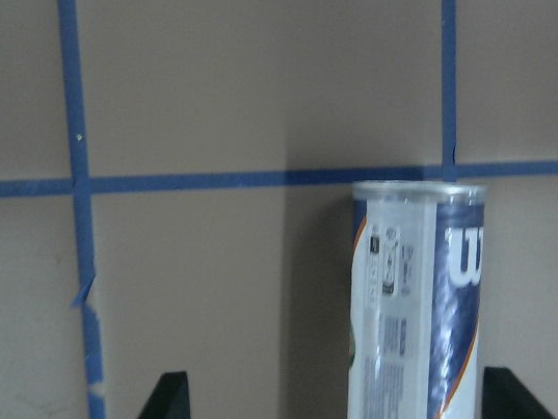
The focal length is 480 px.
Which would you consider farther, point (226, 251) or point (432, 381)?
point (226, 251)

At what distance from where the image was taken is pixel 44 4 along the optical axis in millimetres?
279

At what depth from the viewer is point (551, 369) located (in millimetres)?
344

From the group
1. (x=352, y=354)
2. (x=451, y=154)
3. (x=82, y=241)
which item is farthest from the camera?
(x=451, y=154)

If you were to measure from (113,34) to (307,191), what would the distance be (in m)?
0.149

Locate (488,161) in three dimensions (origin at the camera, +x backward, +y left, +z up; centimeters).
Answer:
(-32.5, -14.5, 3.3)

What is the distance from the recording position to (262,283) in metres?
0.310

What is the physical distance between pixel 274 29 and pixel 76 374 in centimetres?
24.5

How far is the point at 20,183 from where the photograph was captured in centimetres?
28.6

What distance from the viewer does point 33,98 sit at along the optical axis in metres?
0.282

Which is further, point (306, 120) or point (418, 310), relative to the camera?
point (306, 120)

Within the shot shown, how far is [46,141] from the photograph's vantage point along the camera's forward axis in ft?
0.936

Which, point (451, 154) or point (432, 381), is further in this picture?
point (451, 154)

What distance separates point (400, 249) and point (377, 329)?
0.153 ft

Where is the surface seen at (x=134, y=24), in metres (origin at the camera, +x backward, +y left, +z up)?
(-0.288, 0.086, 0.110)

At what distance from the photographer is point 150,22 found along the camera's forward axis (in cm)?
28.9

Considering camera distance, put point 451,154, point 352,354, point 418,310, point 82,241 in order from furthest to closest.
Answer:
point 451,154 → point 82,241 → point 352,354 → point 418,310

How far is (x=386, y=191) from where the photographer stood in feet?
0.827

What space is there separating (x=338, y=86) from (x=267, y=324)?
0.160 metres

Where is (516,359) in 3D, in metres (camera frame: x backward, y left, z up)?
(-0.340, -0.171, -0.108)

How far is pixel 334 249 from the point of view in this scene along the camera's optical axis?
1.031ft

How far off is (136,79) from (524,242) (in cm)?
28.1

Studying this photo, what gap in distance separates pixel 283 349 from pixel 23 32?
246 millimetres
